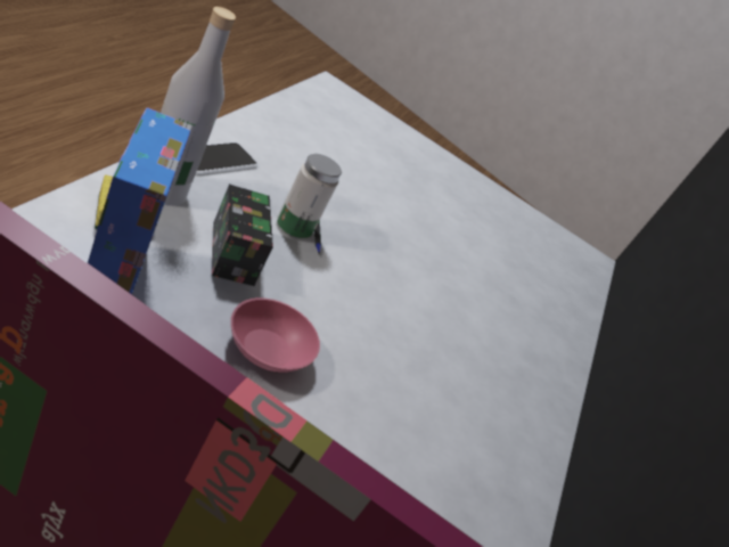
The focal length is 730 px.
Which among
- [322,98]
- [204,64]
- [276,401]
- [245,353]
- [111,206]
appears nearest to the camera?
[276,401]

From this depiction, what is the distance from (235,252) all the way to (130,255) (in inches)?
8.33

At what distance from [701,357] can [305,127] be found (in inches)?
36.03

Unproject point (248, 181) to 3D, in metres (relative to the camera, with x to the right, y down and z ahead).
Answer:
(-0.200, -0.158, 1.254)

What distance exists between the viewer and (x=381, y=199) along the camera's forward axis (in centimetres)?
141.2

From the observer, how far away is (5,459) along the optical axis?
51.3cm

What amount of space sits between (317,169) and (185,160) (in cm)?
19.7

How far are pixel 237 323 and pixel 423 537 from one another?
607mm

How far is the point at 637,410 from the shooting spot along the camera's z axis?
94.9 cm

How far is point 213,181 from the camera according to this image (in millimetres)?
1207

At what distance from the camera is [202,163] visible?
3.993 ft

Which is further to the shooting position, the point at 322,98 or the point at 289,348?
the point at 322,98

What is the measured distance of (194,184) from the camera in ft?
3.866

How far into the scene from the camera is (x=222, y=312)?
0.987 metres

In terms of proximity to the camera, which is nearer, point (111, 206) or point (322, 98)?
point (111, 206)

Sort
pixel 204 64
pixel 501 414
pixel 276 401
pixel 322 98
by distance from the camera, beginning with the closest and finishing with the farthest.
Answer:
pixel 276 401 → pixel 204 64 → pixel 501 414 → pixel 322 98

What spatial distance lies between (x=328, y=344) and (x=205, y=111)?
37.0 centimetres

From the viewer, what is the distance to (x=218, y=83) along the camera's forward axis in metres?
1.008

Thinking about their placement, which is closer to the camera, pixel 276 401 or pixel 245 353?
pixel 276 401

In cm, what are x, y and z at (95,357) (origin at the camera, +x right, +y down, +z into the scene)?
(-15.9, 4.9, 42.8)

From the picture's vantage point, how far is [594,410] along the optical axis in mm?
1120

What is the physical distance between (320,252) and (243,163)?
0.227 m

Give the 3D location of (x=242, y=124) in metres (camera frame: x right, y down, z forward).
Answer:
(-0.234, -0.285, 1.390)
